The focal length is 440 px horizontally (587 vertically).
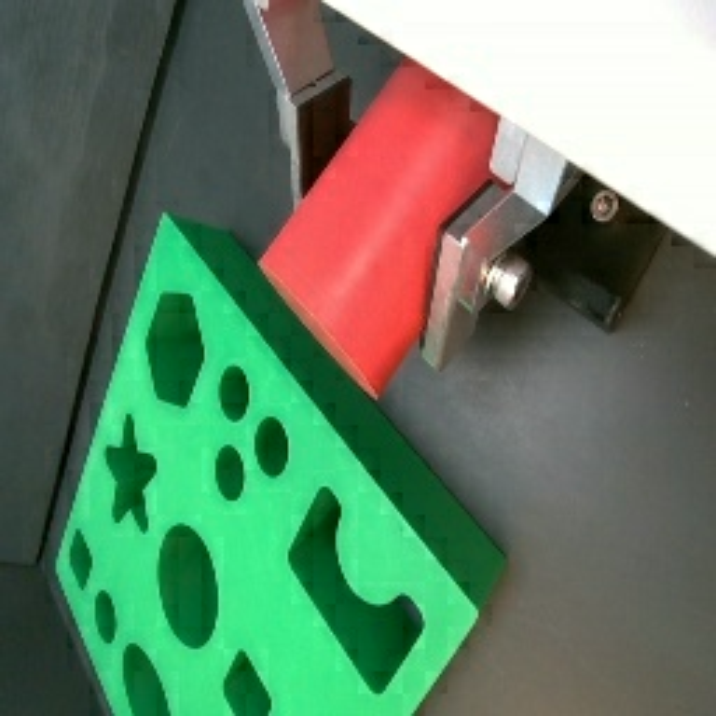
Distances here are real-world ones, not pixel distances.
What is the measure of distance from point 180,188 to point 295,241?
23.4 centimetres

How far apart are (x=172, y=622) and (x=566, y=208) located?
0.874 ft

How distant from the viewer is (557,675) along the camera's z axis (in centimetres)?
19.2

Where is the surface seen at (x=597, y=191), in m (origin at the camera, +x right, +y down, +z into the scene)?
(0.101, -0.052, 0.177)

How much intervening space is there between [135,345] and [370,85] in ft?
0.60

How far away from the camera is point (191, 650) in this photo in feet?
0.81

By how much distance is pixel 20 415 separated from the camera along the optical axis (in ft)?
1.27

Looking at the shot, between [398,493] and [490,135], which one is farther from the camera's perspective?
[398,493]

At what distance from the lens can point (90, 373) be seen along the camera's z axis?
389 millimetres

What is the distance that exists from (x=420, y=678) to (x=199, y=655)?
13.4cm

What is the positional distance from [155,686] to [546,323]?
0.30 metres

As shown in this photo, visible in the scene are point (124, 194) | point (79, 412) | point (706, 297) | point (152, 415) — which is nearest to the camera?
point (706, 297)

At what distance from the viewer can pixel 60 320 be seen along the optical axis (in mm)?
369

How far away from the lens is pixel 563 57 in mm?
66

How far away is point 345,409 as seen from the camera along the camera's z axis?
21.3 cm

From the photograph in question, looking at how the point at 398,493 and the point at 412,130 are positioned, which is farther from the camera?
the point at 398,493

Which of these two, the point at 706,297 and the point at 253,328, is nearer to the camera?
the point at 706,297

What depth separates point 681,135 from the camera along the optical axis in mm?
59

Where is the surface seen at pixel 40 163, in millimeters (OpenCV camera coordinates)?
(-234, -112, 328)

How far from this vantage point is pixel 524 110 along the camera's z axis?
74mm

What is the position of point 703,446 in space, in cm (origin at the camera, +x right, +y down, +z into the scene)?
(13.5, 2.4, 16.5)

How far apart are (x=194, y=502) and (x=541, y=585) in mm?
180

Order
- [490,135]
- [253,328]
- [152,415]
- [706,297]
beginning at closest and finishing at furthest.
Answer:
[490,135]
[706,297]
[253,328]
[152,415]
